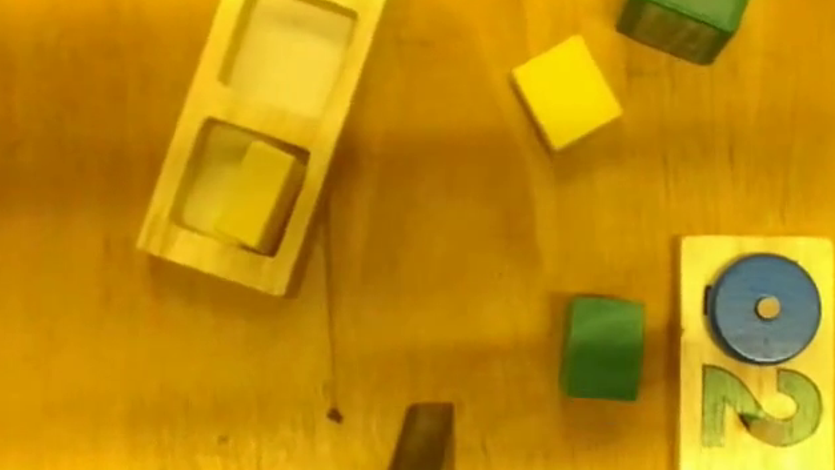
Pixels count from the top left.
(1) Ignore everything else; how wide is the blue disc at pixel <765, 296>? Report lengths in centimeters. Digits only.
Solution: 3.7
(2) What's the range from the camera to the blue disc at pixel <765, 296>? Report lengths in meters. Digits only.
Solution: 0.325
